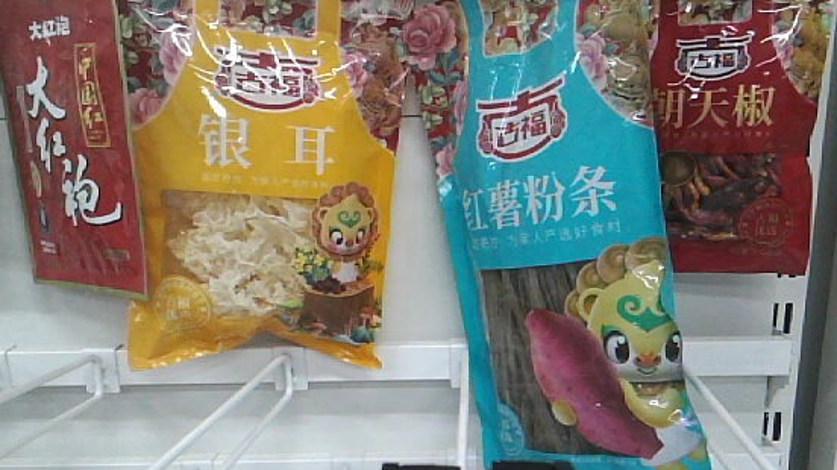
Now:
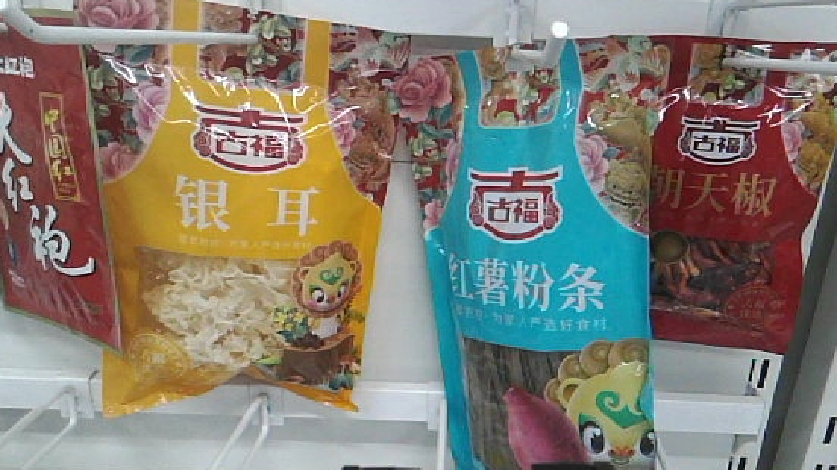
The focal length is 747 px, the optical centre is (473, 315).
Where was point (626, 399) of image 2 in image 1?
[647, 300]
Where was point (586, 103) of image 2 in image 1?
[582, 10]
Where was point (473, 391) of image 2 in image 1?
[494, 331]
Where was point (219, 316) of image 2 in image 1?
[241, 257]
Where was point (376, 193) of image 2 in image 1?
[389, 138]
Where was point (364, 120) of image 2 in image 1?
[375, 64]
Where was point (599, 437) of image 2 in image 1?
[623, 345]
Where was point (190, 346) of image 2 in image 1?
[213, 289]
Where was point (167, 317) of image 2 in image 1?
[191, 259]
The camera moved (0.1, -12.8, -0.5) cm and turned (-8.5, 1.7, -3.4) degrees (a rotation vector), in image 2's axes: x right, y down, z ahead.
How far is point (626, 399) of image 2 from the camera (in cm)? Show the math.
In image 1: (647, 300)
Lens distortion: small
Corrected for the turn = (647, 300) rotated by (8.5, -1.7, 3.4) degrees = (630, 198)
Disparity in y = 198 - 399 = -201 px
Pixels from centre = 198 - 315 = -117 px
Depth = (focal length × move down - pixels from centre × move ahead) / disparity = (747 × (-12.8) - (-117) × (-0.5)) / (-201) = (-9561.6 - 58.5) / (-201) = -9620.1 / (-201) = 47.9 cm
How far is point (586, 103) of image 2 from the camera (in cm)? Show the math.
In image 1: (582, 10)
Lens distortion: small
Corrected for the turn = (582, 10) rotated by (8.5, -1.7, 3.4) degrees = (589, -120)
Disparity in y = -120 - 103 = -223 px
Pixels from centre = -120 - 315 = -435 px
Depth = (focal length × move down - pixels from centre × move ahead) / disparity = (747 × (-12.8) - (-435) × (-0.5)) / (-223) = (-9561.6 - 217.5) / (-223) = -9779.1 / (-223) = 43.9 cm
